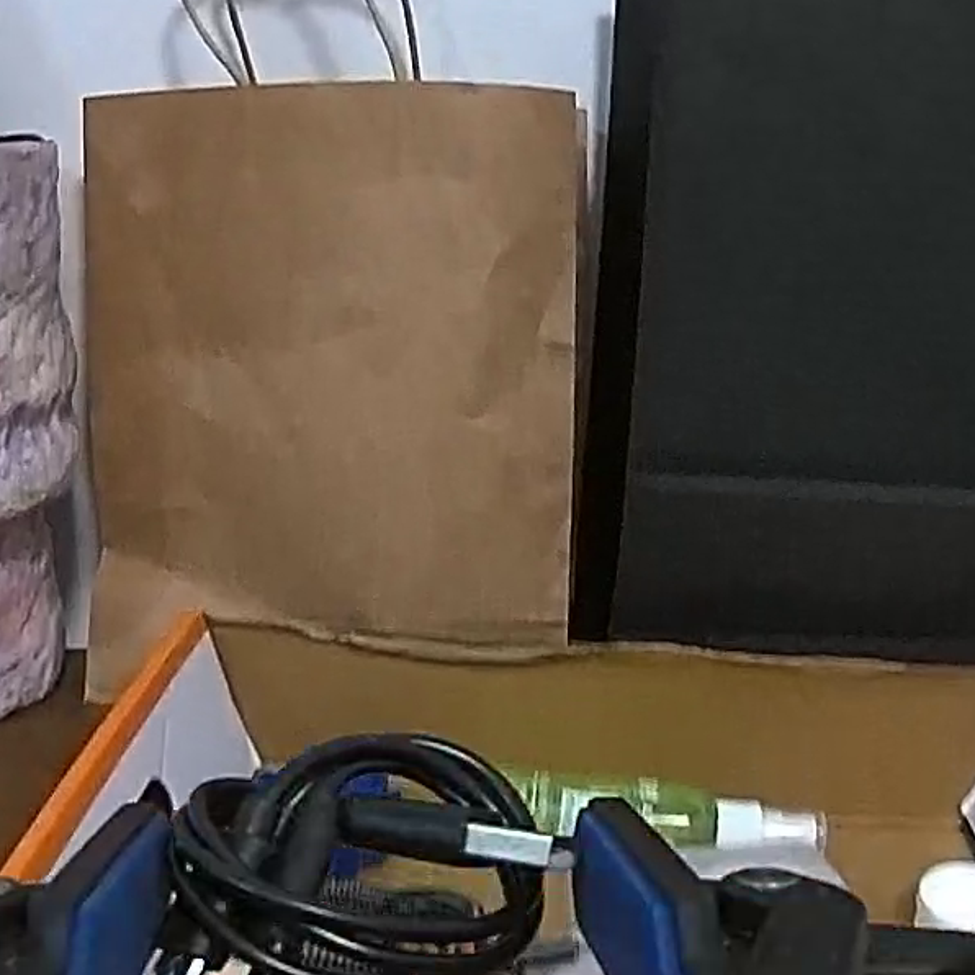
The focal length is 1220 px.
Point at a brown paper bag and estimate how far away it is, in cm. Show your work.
Location: (323, 280)
Endpoints: (87, 290), (575, 290)
Size in the image = 575 - 87 = 488 px
Physical size: about 20.4 cm
Distance = focal length * physical size / size in the image = 1220 * 20.4 / 488 = 51.0 cm
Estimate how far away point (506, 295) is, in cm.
47.4
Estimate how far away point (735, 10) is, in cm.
39.4
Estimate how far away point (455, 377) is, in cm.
47.8
